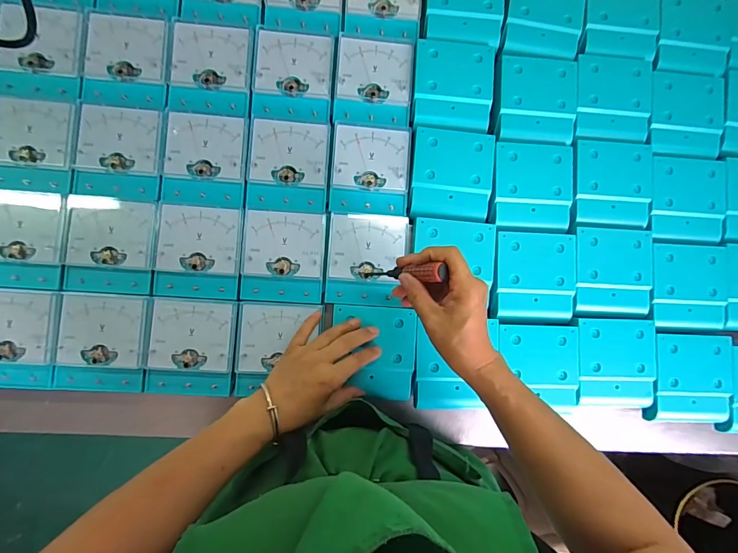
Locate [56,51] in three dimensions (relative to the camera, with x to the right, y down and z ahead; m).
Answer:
(-0.376, -0.271, 0.476)

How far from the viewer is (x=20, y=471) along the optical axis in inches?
48.99

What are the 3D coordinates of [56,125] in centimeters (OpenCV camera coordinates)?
(-37.2, -18.0, 47.0)

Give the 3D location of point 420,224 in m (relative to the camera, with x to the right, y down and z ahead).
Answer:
(0.064, -0.065, 0.490)

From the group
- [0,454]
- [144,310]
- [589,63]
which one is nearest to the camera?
[144,310]

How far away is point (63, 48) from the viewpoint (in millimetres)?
476

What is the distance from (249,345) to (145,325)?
4.82 inches

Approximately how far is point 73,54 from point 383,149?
39.0 cm

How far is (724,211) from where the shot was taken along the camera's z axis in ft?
1.687

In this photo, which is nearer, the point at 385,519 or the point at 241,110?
the point at 385,519

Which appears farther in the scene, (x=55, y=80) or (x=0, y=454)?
(x=0, y=454)

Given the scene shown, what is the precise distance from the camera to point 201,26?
0.492 metres

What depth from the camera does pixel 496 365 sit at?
0.372 metres

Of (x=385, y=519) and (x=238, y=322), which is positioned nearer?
(x=385, y=519)

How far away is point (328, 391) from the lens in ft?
1.349

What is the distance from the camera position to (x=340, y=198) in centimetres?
49.5

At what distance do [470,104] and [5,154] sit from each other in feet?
1.860

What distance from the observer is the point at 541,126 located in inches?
20.10

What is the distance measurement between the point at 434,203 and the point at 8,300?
0.514 metres

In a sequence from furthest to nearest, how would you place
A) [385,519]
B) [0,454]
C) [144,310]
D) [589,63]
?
[0,454]
[589,63]
[144,310]
[385,519]

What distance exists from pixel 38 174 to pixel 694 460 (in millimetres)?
1517

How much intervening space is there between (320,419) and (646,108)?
563 millimetres

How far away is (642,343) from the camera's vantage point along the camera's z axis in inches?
19.51
